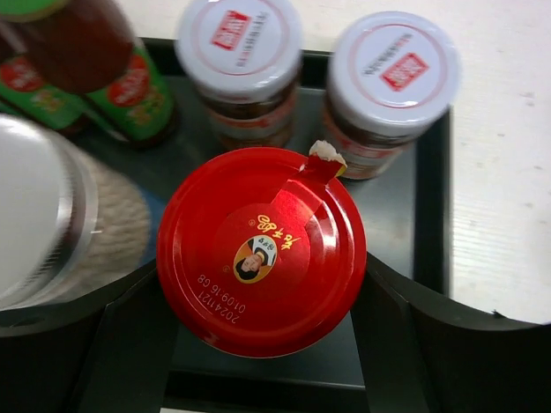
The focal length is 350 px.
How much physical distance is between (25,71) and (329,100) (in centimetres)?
16.8

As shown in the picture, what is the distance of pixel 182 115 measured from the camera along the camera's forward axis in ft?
0.856

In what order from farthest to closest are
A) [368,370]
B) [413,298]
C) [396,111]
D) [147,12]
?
[147,12], [396,111], [368,370], [413,298]

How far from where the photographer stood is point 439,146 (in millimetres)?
233

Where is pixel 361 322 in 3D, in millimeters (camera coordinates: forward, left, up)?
(123, -31, -42)

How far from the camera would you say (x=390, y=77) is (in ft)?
0.531

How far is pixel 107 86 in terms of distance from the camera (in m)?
0.177

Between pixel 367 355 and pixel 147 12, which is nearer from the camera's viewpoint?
pixel 367 355

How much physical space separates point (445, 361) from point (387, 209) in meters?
0.193

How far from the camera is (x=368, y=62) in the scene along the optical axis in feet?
0.536

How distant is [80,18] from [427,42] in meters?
0.155

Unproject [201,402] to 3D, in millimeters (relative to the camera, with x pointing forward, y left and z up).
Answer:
(206, 44, -118)

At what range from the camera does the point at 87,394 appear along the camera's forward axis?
7.2 centimetres

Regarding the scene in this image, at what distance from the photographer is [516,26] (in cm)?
27.5

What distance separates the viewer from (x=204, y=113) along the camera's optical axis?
0.261 meters

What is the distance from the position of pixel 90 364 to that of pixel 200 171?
6.1 cm

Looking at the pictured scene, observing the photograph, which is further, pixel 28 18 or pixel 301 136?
pixel 301 136

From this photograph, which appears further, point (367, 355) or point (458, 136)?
point (458, 136)

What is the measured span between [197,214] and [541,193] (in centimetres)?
25.9

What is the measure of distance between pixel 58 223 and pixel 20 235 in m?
0.011

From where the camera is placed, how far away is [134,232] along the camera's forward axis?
0.138 metres

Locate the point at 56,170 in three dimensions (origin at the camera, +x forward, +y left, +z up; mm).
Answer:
(99, 63, 10)

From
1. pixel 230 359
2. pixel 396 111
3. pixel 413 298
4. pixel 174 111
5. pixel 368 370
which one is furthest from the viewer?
pixel 174 111
